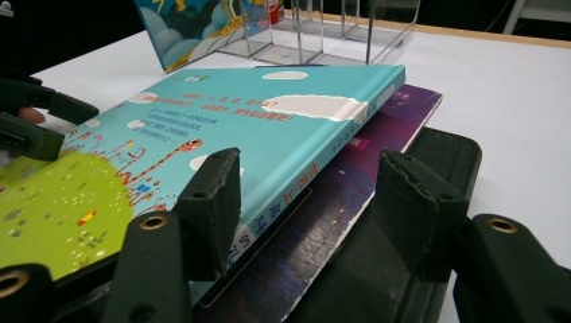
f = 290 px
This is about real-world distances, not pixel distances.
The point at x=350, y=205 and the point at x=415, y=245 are 6.0 cm apart.
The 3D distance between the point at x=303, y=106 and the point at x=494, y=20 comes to 189.1 cm.
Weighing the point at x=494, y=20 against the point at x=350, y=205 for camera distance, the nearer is the point at x=350, y=205.
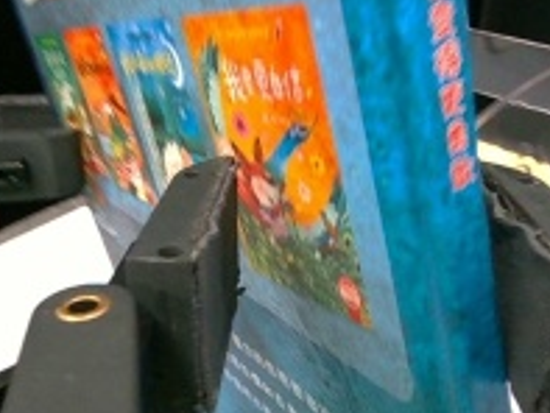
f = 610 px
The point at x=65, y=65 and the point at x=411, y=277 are 16.7 cm apart.
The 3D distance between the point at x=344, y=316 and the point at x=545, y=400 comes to 3.3 cm.
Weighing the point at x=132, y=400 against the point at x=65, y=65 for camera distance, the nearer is the point at x=132, y=400.
